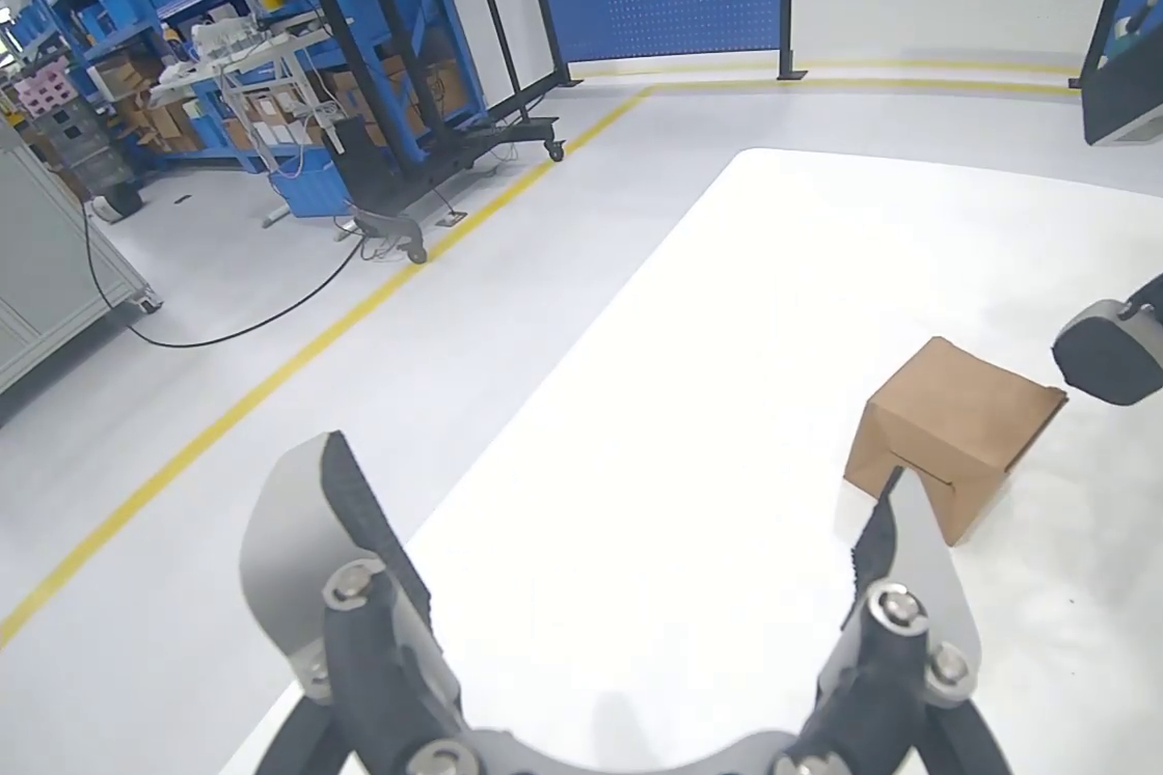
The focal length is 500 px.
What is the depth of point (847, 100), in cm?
242.3
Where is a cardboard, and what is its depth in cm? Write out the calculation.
Position in the image: (956, 418)
Edge pixels: (886, 383), (1007, 475)
Size in pixels = √((1007 − 886)² + (475 − 383)²) = 152 px
True size ≈ 8.3 cm
Distance from the camera = focal length × true size ÷ size in pixels = 500 × 8.3 ÷ 152 = 27.3 cm
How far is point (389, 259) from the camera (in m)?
2.04
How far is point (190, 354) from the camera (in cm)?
183.2
